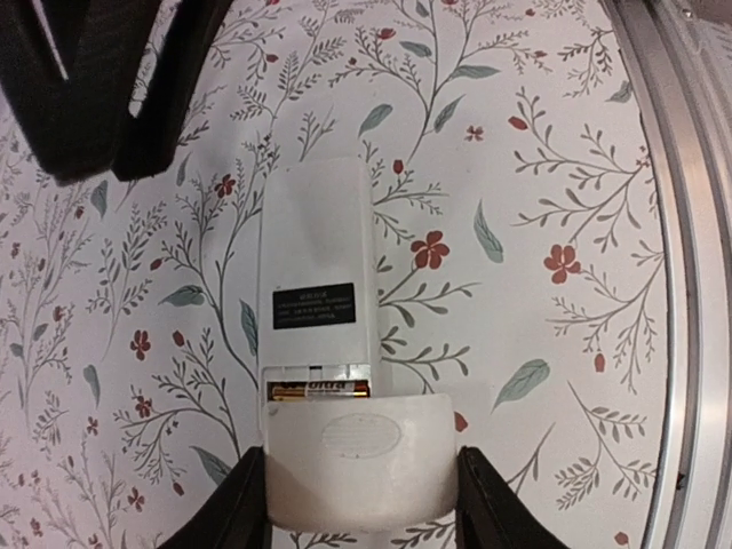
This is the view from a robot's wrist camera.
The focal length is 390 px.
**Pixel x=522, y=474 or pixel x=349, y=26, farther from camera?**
Pixel x=349, y=26.

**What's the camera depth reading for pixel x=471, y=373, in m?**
Around 0.161 m.

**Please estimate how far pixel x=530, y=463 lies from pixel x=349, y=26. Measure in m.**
Around 0.279 m.

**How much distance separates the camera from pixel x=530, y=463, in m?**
Around 0.144 m.

